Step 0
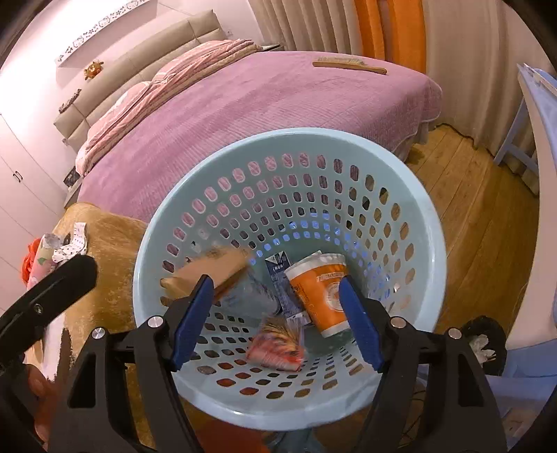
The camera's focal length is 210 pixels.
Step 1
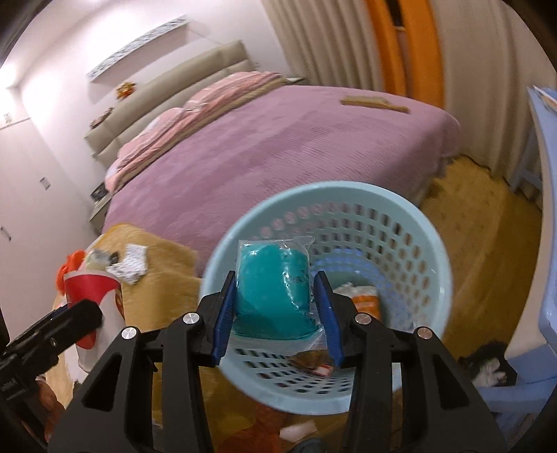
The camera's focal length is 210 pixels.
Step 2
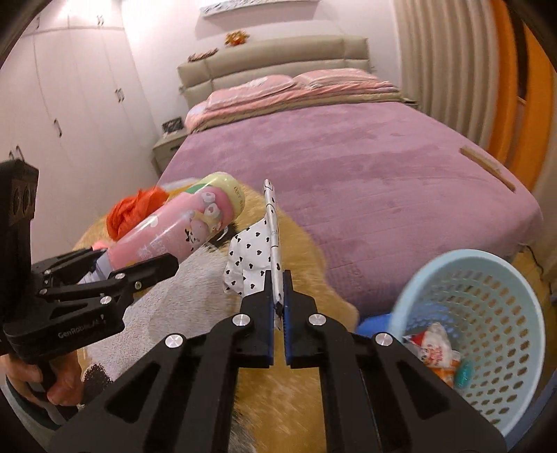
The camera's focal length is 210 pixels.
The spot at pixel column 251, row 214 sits 0.28 meters from the camera.
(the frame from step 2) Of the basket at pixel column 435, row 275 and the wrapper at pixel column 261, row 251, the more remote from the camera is the basket.
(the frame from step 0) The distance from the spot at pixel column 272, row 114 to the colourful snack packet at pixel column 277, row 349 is 0.60 meters.
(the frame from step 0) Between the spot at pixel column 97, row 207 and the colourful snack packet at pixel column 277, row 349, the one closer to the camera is the colourful snack packet at pixel column 277, row 349.
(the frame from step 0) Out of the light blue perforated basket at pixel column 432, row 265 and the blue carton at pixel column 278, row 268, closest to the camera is the light blue perforated basket.
